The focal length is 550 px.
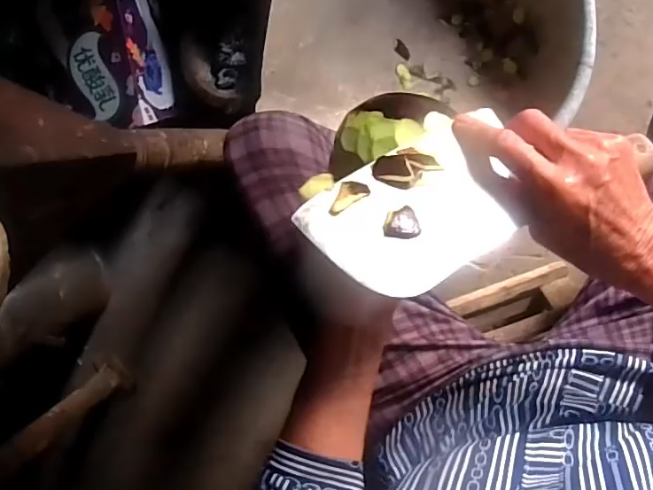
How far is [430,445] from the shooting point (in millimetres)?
397

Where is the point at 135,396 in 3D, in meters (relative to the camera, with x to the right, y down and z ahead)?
(-0.383, 0.297, 1.003)

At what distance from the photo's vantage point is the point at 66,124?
419 mm

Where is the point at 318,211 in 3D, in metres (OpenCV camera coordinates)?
(-0.004, -0.018, 0.288)

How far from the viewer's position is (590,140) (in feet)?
0.896

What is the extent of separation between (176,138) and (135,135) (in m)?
0.082

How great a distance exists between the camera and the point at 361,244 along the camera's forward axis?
0.279 meters

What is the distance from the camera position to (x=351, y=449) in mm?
375

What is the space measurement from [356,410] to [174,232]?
0.647m

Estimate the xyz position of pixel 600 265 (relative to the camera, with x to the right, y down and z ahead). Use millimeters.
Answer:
(155, 12, 281)

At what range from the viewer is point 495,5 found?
0.756 meters

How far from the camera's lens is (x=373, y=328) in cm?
36.4

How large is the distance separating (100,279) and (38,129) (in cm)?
67.5

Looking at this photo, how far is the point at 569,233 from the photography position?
10.90 inches

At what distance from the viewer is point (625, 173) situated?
0.273m
